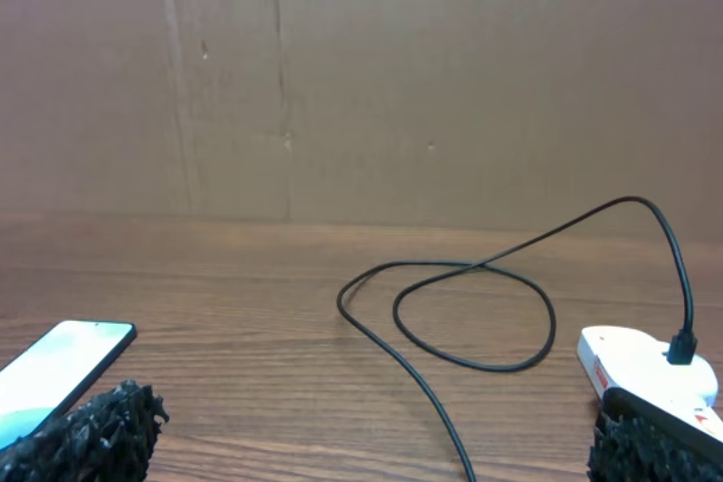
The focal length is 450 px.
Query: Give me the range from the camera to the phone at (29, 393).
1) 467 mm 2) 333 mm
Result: 2
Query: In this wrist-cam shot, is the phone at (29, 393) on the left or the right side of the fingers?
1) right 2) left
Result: 2
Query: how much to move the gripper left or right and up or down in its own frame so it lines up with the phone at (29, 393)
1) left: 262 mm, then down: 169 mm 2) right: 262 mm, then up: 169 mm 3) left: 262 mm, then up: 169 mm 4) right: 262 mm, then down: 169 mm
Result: 1
